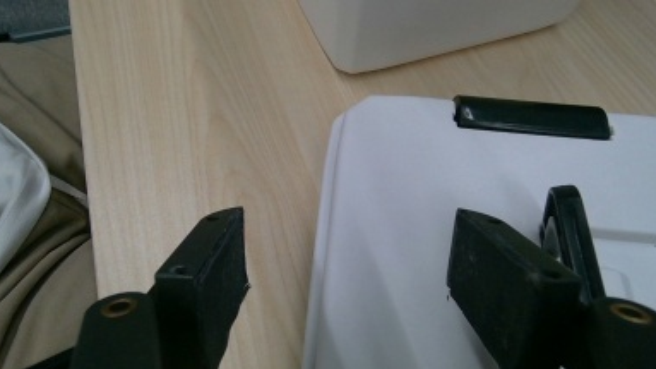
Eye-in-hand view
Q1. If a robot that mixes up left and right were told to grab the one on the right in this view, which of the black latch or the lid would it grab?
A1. the lid

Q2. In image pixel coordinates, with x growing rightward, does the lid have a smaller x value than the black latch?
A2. yes

